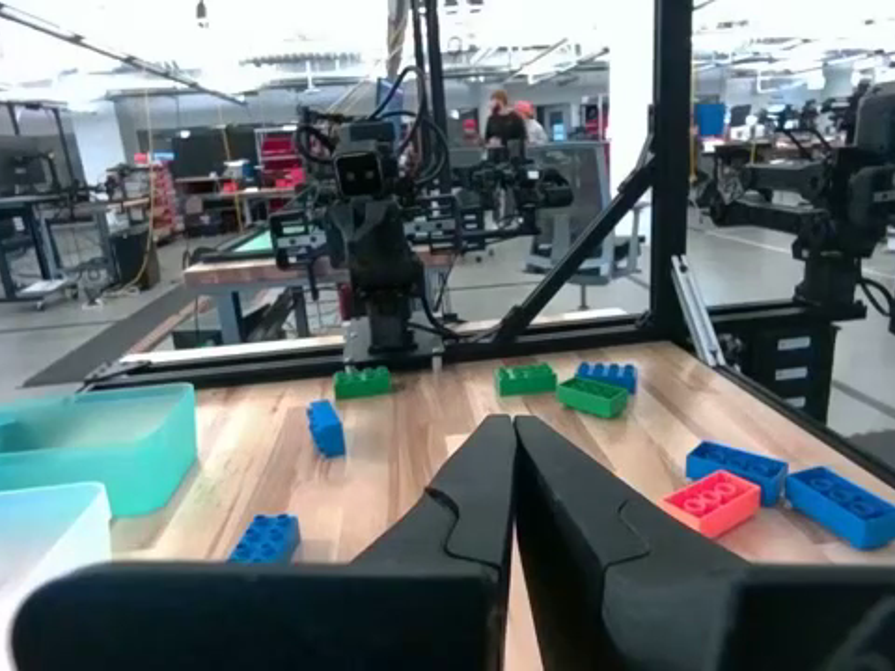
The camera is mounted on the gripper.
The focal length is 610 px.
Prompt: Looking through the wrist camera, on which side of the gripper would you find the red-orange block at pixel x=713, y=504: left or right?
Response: right

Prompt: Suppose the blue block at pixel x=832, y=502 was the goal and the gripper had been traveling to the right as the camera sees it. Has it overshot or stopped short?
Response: stopped short

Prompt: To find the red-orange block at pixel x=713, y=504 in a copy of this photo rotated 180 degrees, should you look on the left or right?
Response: left

